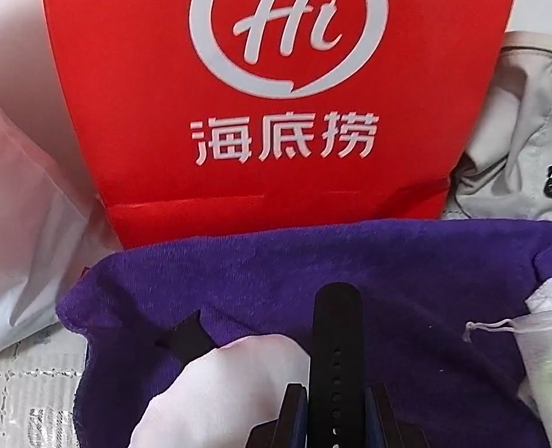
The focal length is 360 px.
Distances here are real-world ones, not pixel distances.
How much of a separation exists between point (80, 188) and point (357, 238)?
0.597 feet

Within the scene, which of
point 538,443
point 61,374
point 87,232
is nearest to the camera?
point 538,443

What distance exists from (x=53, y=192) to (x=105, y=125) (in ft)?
0.196

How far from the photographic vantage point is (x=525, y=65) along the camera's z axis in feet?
0.602

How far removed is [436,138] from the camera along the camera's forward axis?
18.8 centimetres

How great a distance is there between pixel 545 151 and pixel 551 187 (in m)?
0.028

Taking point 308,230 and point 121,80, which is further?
point 308,230

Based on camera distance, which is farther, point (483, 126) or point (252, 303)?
point (483, 126)

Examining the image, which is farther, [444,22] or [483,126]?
[483,126]

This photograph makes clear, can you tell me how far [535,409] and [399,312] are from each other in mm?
103

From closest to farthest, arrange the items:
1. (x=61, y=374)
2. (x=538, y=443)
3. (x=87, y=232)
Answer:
(x=538, y=443) → (x=61, y=374) → (x=87, y=232)

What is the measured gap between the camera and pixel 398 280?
21.4 cm

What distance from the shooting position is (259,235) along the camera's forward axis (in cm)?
20.5

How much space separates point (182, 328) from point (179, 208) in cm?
7.0

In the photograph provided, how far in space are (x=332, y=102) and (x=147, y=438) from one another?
16.3 centimetres

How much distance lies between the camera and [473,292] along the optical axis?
210mm

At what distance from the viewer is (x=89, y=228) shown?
221 mm

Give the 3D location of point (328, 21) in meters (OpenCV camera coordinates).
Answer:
(0.019, -0.092, 0.141)

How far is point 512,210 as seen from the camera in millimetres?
234

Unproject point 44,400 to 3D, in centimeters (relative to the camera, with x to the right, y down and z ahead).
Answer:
(-14.7, 9.3, 16.5)

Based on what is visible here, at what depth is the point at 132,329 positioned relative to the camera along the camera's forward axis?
0.180 m

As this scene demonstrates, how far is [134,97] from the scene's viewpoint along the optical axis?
159mm

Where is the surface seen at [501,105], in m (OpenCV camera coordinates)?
(0.158, -0.098, 0.216)
